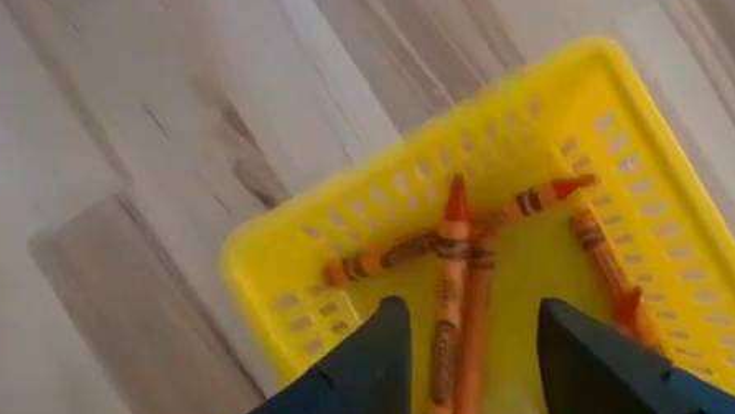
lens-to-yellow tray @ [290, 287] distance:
15.3 cm.
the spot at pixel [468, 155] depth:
15.2 cm.
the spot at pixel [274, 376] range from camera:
19.0 cm.
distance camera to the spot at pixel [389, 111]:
19.2 cm.
